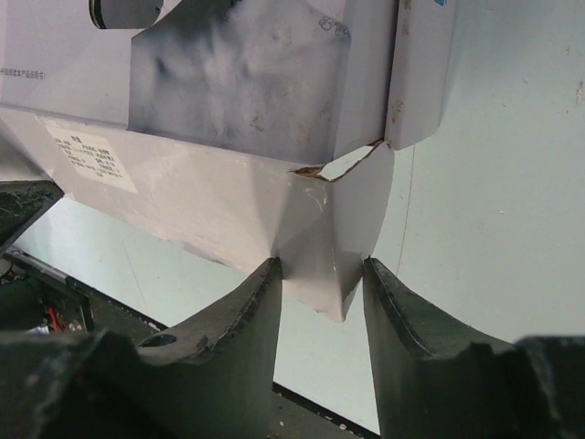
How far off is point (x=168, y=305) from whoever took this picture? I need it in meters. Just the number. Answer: 0.369
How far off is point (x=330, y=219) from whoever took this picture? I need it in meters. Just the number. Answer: 0.115
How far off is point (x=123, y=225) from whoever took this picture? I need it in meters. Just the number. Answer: 0.372
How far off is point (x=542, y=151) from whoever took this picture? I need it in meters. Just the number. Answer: 0.164
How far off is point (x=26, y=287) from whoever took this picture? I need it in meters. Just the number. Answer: 0.485
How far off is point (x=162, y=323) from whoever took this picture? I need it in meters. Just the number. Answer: 0.385
